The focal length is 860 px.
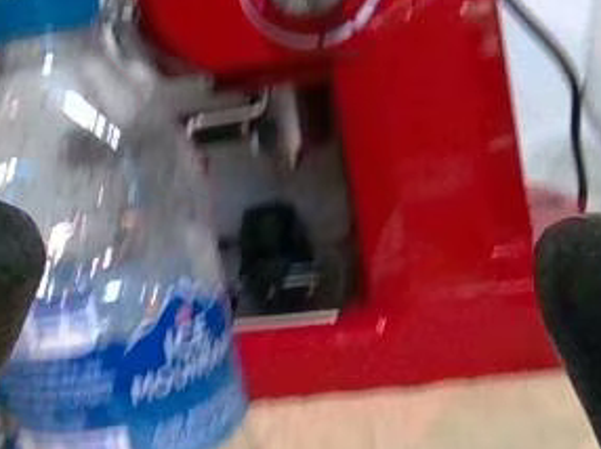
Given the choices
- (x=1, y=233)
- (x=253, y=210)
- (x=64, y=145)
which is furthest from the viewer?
(x=253, y=210)

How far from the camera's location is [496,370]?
18.42 inches

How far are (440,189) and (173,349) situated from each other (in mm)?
288

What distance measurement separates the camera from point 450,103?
1.481 ft

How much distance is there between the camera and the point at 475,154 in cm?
45.7

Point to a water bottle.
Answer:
(116, 389)

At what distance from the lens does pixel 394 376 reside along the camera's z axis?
471 millimetres

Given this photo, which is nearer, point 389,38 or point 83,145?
point 83,145

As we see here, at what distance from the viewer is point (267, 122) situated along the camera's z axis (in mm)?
525

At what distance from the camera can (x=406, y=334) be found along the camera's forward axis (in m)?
0.47

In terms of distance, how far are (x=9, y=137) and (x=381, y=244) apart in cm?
29.9

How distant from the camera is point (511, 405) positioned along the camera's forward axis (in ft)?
1.43

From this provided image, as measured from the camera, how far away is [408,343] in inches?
18.40

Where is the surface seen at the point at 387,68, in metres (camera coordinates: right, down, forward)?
(0.045, -0.081, 0.445)

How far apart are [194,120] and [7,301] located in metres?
0.41

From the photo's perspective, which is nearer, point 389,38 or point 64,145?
point 64,145

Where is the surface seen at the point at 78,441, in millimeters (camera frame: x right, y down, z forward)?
(-50, 49, 193)
